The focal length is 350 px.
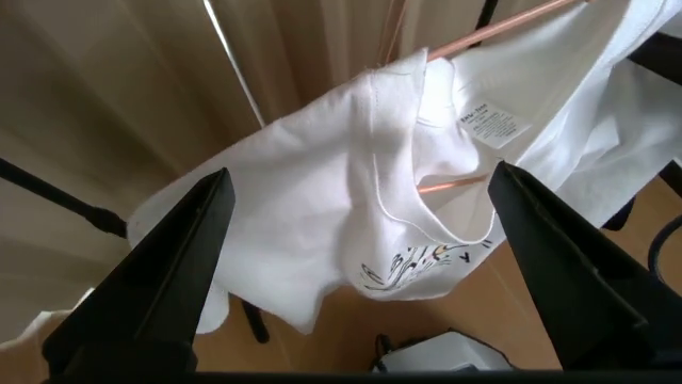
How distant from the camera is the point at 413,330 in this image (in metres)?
1.254

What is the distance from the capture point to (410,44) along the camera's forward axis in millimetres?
844

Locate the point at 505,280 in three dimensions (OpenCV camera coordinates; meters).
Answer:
(0.629, 0.329, 1.299)

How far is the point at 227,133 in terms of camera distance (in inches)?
33.08

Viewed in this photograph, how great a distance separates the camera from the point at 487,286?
4.248ft

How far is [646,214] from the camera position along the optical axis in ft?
4.383

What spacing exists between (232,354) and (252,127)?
899mm

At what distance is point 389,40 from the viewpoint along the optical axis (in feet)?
2.670

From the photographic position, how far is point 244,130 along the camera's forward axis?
85.7 cm

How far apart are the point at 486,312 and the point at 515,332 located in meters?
0.113

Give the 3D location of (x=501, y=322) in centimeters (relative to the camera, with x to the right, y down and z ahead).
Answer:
(58.6, 46.8, 124.1)

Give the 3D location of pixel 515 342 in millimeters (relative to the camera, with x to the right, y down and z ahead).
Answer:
(621, 528, 1210)

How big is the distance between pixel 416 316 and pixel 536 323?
422 mm

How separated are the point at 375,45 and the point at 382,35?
2.9 centimetres

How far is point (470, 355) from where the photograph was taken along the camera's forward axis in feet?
3.150

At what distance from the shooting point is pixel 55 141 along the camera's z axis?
62.0 centimetres

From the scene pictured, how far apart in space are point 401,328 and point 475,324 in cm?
26.7
